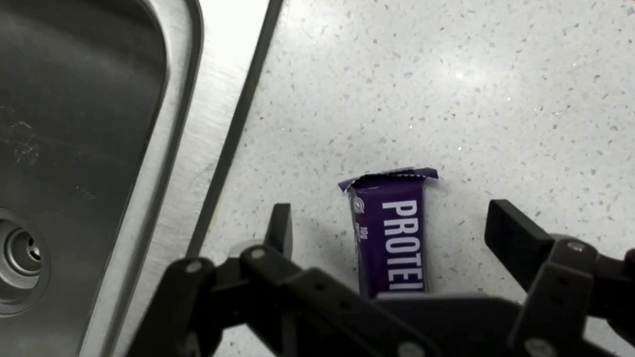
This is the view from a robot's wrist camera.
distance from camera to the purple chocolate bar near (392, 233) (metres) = 0.183
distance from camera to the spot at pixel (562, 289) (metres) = 0.087
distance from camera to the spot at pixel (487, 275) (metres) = 0.200
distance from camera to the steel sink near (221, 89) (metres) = 0.197
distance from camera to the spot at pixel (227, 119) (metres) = 0.198
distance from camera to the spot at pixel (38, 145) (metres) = 0.350
